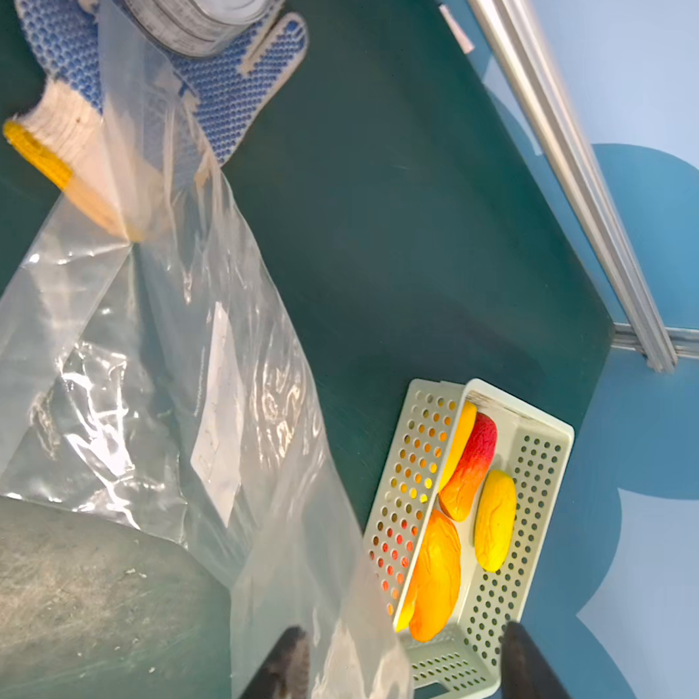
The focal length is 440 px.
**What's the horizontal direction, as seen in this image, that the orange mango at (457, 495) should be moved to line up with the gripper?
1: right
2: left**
2

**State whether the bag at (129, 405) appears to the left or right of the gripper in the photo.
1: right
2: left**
2

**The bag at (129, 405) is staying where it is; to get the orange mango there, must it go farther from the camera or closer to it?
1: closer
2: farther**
1

